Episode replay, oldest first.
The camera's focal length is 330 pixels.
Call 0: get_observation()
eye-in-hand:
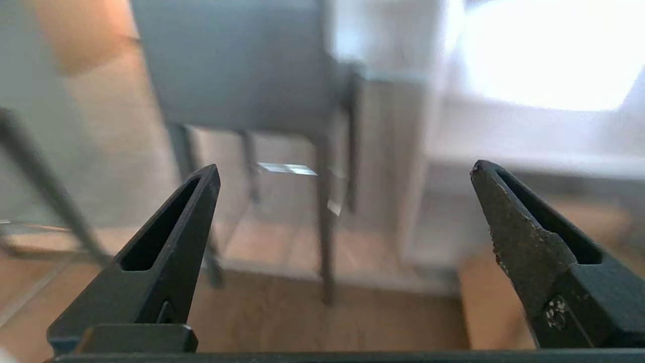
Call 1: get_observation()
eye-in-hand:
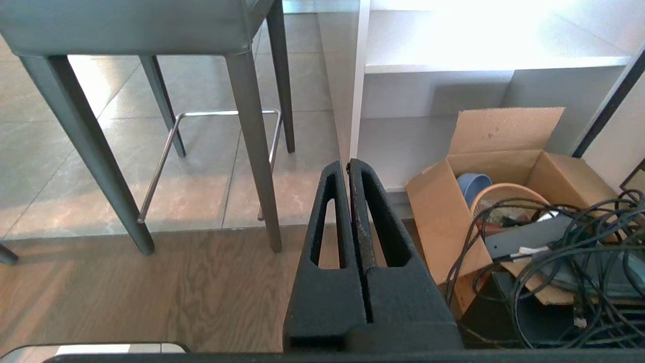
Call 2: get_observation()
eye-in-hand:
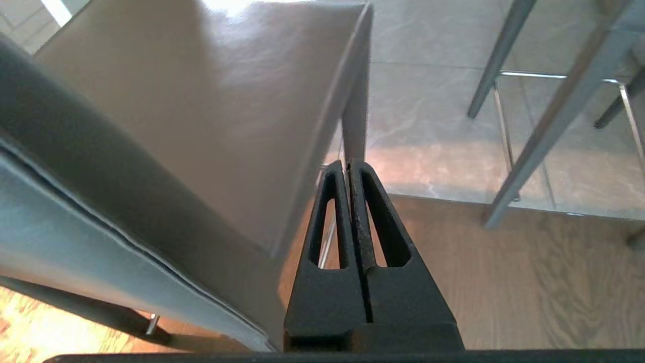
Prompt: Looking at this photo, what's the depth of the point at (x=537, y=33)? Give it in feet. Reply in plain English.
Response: I'd estimate 4.5 feet.

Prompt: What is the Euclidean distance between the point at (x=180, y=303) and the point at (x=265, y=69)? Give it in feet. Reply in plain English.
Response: That's roughly 0.9 feet.

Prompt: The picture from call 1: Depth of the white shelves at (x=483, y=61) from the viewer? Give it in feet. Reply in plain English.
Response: About 2.2 feet.

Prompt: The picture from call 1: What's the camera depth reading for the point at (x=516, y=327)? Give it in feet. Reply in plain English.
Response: 1.5 feet, roughly.

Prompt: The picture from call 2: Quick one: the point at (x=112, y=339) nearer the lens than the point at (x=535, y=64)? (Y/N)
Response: Y

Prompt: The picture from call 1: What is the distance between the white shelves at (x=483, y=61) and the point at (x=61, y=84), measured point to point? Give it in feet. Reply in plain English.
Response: ~2.6 feet

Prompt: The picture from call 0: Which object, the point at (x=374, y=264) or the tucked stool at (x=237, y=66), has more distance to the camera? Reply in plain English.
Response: That's the point at (x=374, y=264).

